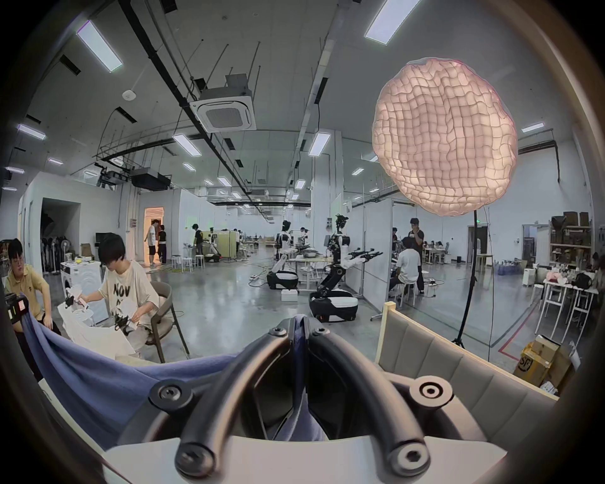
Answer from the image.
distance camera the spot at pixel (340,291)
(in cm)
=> 271.7 centimetres
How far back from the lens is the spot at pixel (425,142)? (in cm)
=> 68.0 centimetres
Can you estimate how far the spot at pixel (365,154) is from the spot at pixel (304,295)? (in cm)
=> 606.8 centimetres
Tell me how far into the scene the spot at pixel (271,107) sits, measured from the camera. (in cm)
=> 432.5 centimetres
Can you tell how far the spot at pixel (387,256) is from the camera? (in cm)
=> 242.1 centimetres
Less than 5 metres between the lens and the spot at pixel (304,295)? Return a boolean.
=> true
